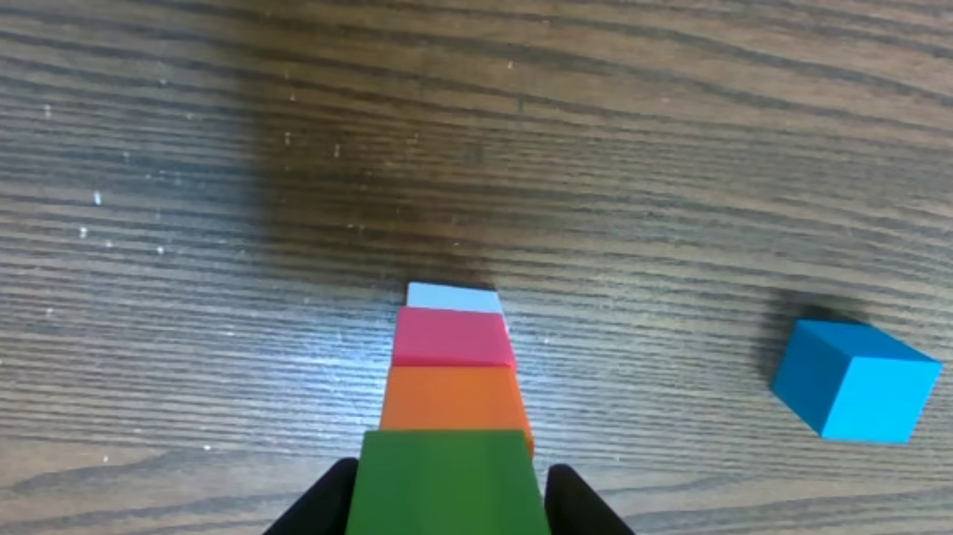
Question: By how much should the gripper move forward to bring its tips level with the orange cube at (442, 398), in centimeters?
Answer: 1.3 centimeters

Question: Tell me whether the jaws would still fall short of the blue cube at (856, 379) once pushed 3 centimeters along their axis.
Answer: yes

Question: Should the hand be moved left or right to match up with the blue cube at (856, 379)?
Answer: right

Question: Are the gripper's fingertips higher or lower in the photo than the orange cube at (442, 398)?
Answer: lower

